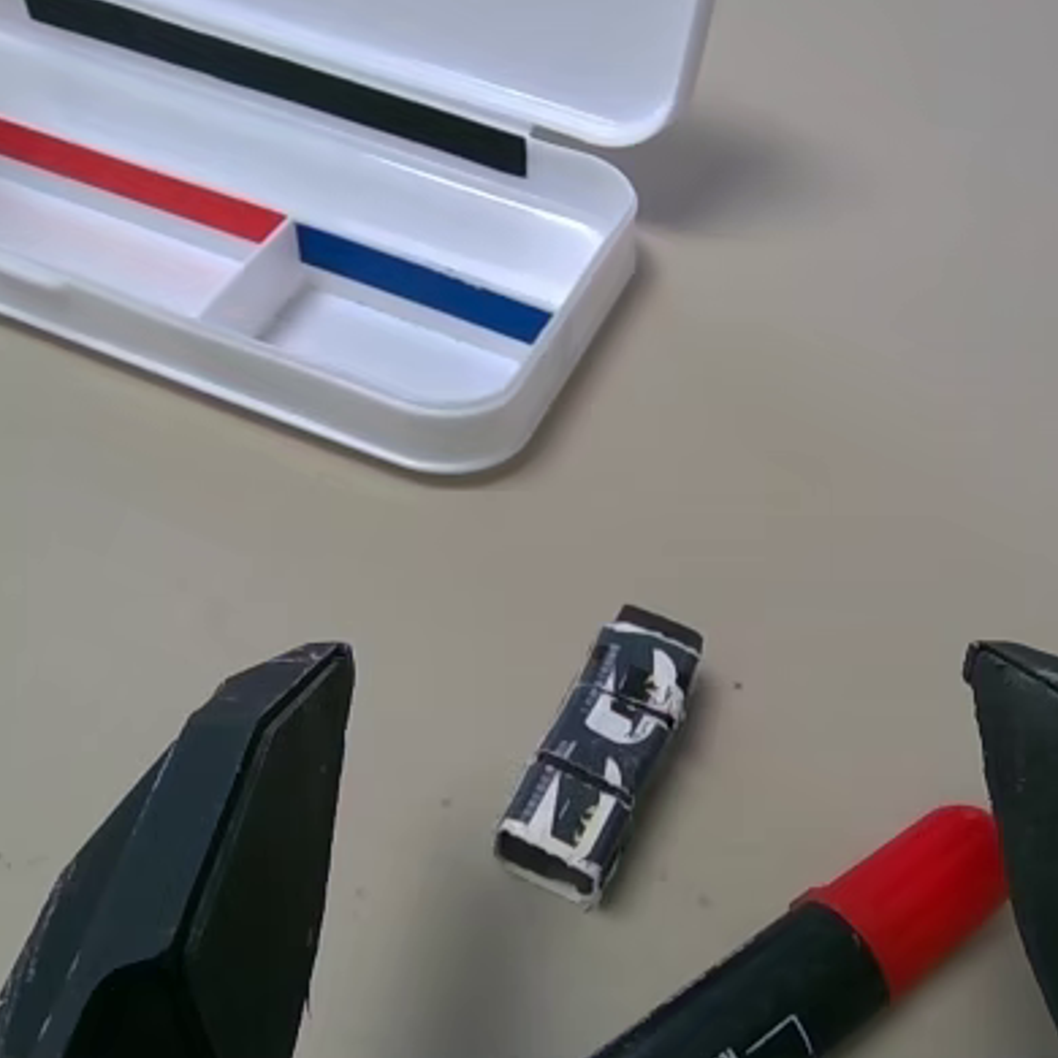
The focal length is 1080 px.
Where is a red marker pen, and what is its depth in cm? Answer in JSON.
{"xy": [866, 934], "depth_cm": 14.6}
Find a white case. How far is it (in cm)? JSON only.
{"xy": [581, 52], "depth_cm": 23.0}
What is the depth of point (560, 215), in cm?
24.4
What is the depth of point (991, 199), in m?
0.26
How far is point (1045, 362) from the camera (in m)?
0.23
